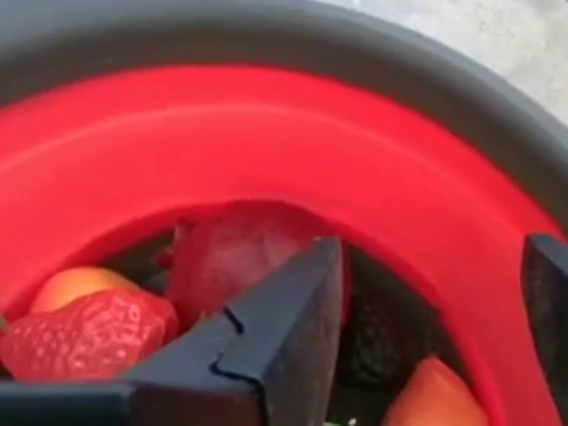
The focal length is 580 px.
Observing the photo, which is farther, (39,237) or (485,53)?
(485,53)

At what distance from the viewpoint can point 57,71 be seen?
0.132 metres

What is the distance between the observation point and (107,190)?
15.5 cm

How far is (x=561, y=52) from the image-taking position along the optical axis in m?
1.346

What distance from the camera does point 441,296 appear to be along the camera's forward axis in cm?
15.3

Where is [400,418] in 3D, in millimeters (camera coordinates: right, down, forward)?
(29, 51, 145)

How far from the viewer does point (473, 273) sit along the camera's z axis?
0.478 ft

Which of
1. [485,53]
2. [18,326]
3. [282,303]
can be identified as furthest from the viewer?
[485,53]

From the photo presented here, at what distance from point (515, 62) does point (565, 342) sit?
141.9 centimetres

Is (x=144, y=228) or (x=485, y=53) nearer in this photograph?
(x=144, y=228)

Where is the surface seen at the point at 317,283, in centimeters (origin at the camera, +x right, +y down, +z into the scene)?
(0.5, 1.0, 8.6)

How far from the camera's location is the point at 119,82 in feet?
0.453

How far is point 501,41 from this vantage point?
1357mm

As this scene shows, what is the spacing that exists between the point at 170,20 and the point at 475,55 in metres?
1.357

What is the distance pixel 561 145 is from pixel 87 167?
11.2cm

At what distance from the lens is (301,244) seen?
5.95 inches

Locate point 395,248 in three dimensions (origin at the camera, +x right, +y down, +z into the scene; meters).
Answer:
(0.031, 0.010, 0.156)

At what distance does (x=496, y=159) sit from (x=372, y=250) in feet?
0.150

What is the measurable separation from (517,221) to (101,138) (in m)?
0.102

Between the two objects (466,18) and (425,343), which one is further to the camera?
(466,18)

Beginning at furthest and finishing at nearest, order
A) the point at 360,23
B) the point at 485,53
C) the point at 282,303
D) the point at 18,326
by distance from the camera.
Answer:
the point at 485,53 → the point at 18,326 → the point at 360,23 → the point at 282,303

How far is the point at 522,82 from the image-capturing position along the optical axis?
1.318 metres

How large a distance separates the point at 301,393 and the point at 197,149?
0.087 meters
